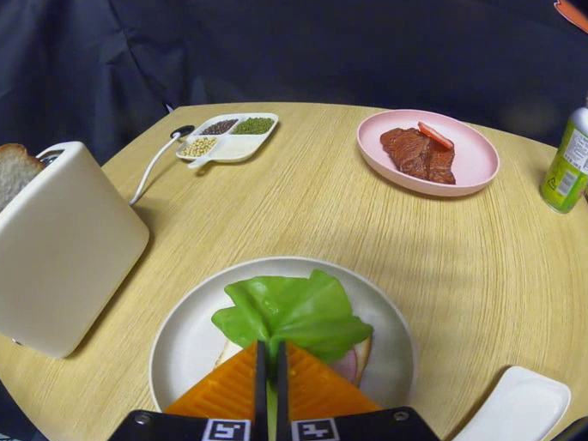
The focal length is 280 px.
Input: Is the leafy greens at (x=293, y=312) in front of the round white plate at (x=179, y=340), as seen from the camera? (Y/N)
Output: Y
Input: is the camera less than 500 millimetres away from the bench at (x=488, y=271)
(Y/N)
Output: Y
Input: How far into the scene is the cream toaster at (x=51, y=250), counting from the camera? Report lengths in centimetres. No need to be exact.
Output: 17 centimetres
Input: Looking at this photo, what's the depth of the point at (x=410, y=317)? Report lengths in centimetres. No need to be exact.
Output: 21 centimetres
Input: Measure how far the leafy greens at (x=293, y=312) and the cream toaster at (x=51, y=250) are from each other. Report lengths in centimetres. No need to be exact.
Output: 21 centimetres
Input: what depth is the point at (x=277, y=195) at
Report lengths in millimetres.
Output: 340 millimetres
